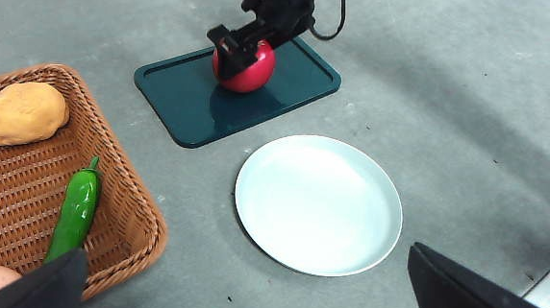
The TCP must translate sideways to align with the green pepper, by 7 inches to the left.
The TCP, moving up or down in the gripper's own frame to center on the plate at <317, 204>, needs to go 6 inches down.
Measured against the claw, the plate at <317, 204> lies right.
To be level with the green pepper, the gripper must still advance 11 inches.
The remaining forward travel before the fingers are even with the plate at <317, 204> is 13 inches.
